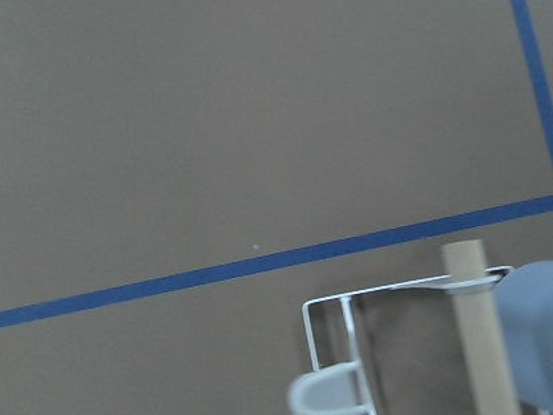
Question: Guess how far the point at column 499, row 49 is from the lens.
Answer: 0.395 meters

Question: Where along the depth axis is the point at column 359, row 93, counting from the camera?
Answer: 0.398 meters

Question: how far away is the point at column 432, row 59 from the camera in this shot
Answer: 0.397 meters

